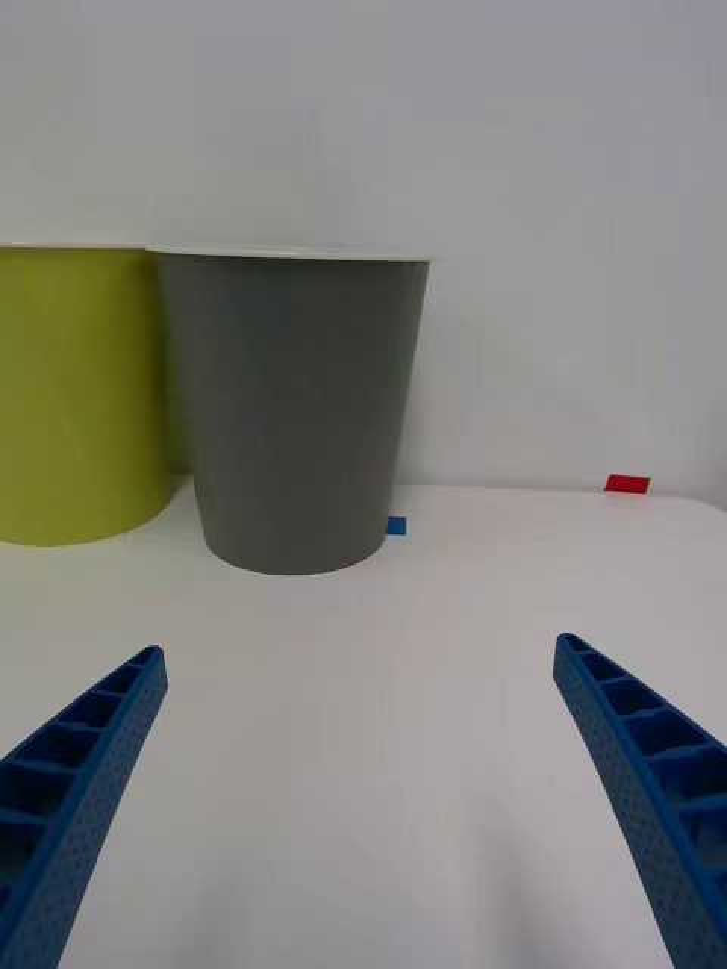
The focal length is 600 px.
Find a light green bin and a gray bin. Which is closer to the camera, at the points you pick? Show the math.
Light green bin: at (74, 394), depth ≈ 43.7 cm
Gray bin: at (296, 409), depth ≈ 39.4 cm
Comparison: 39.4 < 43.7
Closer: gray bin
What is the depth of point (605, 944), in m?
0.218
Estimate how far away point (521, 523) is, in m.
0.559
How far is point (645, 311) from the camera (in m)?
0.566
